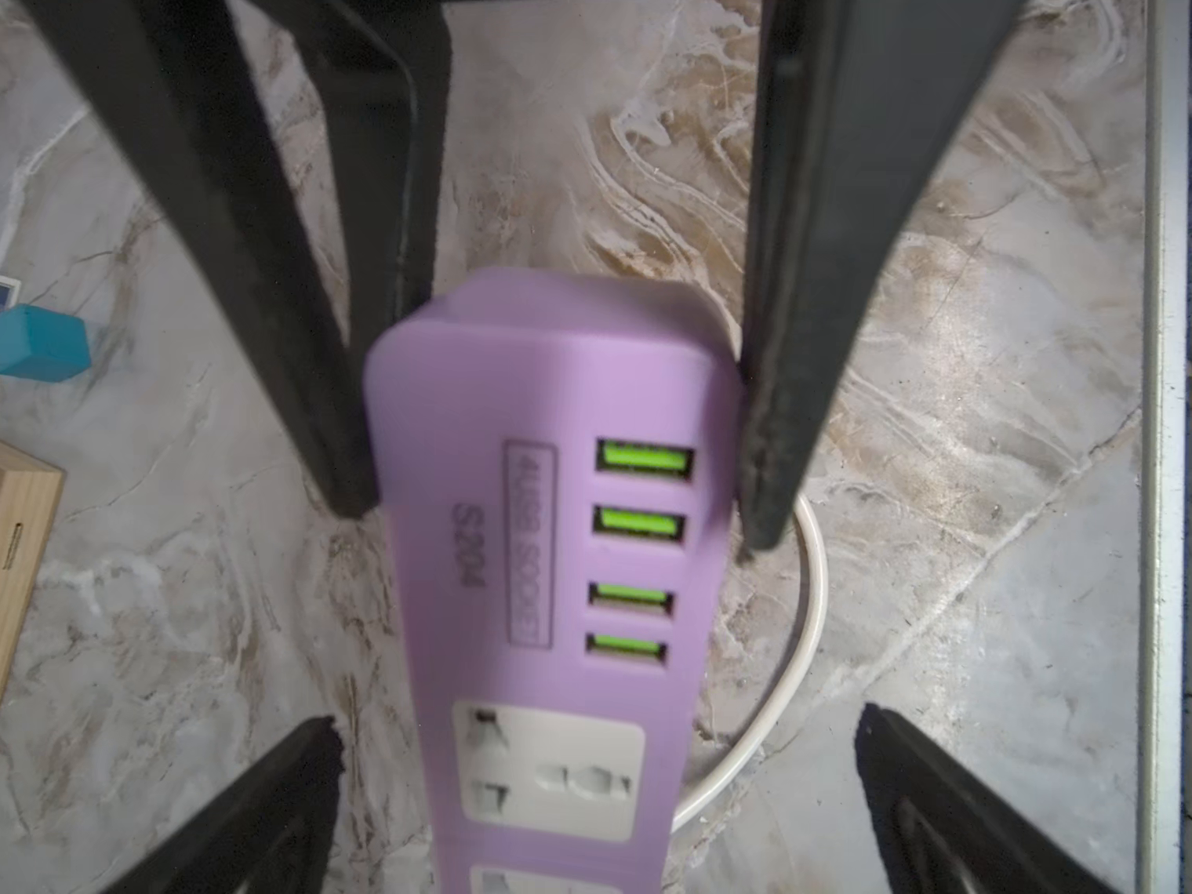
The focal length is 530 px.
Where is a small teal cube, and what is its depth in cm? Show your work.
Location: (32, 339)
Endpoints: (36, 307), (36, 379)
Apparent size = 379 − 307 = 72 px
Actual size ≈ 3.8 cm
Depth = focal length × actual size ÷ apparent size = 530 × 3.8 ÷ 72 = 28.0 cm
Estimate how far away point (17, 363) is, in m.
0.28
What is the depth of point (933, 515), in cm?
21.3
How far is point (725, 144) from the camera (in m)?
0.24
